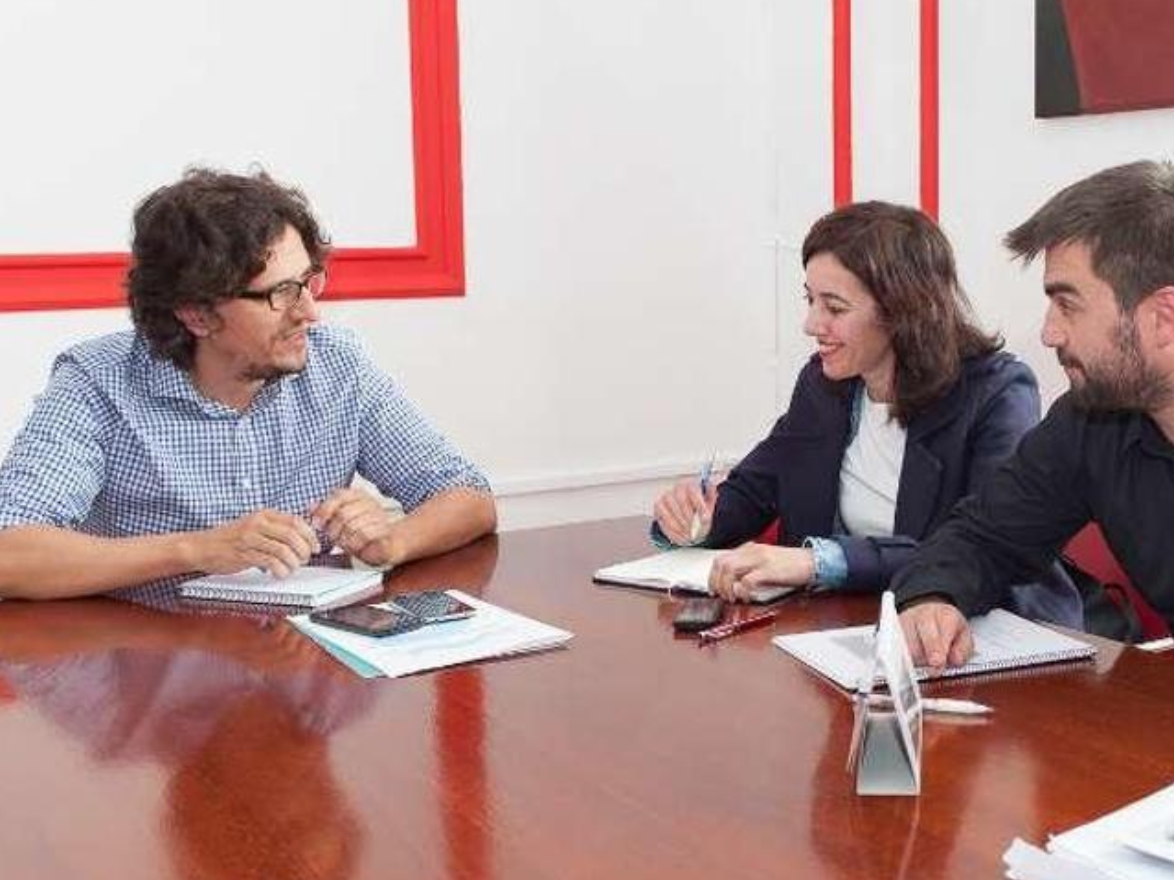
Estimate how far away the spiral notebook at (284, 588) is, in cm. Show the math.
Endpoints: (179, 587), (382, 587)
Physical span ≈ 27.6 cm
Span in the image = 382 − 179 = 203 px
Focal length ≈ 1570 px
Depth = focal length × physical span ÷ span in the image = 1570 × 27.6 ÷ 203 = 213.5 cm
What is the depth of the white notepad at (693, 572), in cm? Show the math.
Endpoints: (600, 568), (795, 588)
Physical span ≈ 27.5 cm
Span in the image = √((795 − 600)² + (588 − 568)²) = 196 px
Depth = focal length × physical span ÷ span in the image = 1570 × 27.5 ÷ 196 = 220.3 cm
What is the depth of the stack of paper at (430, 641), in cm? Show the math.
Endpoints: (290, 618), (571, 638)
Physical span ≈ 33.0 cm
Span in the image = √((571 − 290)² + (638 − 618)²) = 282 px
Depth = focal length × physical span ÷ span in the image = 1570 × 33.0 ÷ 282 = 183.7 cm
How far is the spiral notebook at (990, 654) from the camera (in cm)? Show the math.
Endpoints: (774, 638), (1097, 650)
Physical span ≈ 36.4 cm
Span in the image = √((1097 − 774)² + (650 − 638)²) = 323 px
Depth = focal length × physical span ÷ span in the image = 1570 × 36.4 ÷ 323 = 176.9 cm
